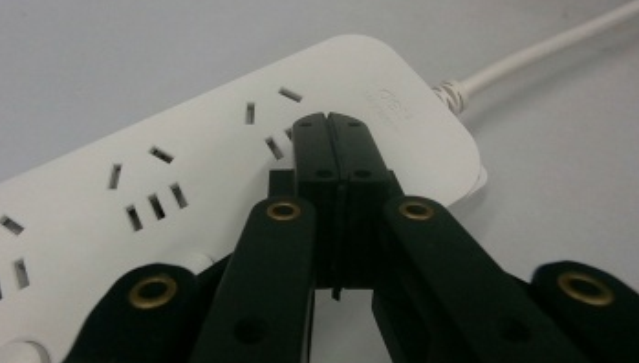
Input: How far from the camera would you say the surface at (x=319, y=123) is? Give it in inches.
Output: 4.0
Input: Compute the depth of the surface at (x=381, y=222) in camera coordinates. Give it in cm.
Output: 7.7
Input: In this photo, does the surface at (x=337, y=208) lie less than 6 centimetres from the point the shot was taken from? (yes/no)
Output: no
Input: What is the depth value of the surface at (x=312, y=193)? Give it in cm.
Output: 8.3
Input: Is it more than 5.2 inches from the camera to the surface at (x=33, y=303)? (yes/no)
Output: no
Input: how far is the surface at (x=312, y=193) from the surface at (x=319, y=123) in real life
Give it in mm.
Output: 26
